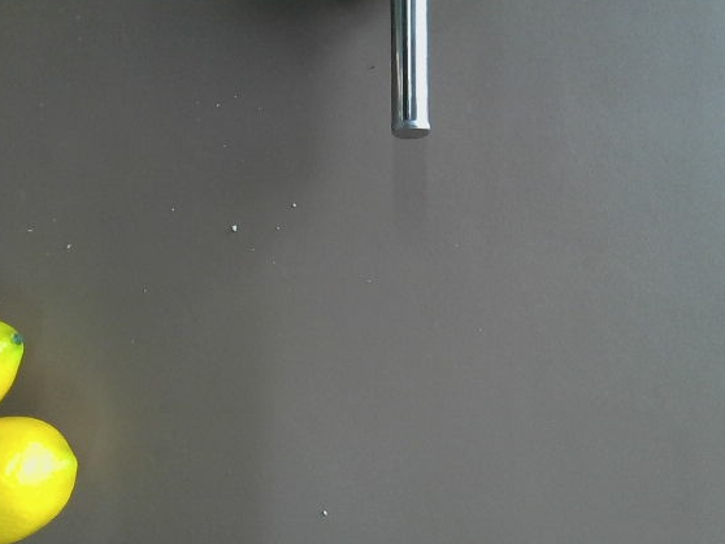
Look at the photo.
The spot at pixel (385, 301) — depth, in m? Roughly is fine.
0.35 m
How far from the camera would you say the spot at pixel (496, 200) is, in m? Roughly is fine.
0.35 m
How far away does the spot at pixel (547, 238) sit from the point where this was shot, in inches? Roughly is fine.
14 in
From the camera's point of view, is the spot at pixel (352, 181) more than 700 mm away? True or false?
False
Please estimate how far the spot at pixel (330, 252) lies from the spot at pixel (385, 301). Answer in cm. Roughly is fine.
4 cm
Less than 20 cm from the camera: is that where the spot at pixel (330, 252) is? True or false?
False
